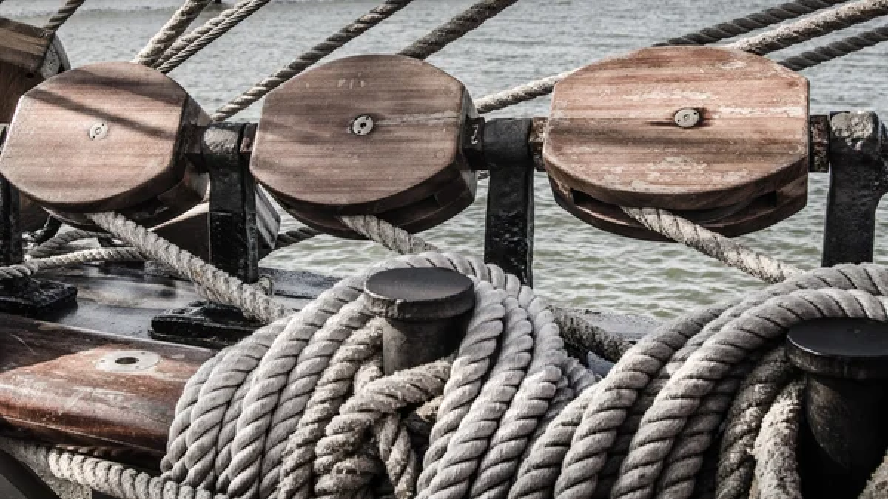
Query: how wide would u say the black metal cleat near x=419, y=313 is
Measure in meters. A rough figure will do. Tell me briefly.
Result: About 0.1 m, judging by the image.
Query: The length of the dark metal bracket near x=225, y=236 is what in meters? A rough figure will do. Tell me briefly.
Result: It measures roughly 0.2 m.
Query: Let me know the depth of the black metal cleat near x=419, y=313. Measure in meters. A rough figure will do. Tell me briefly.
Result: About 1.3 m from the camera.
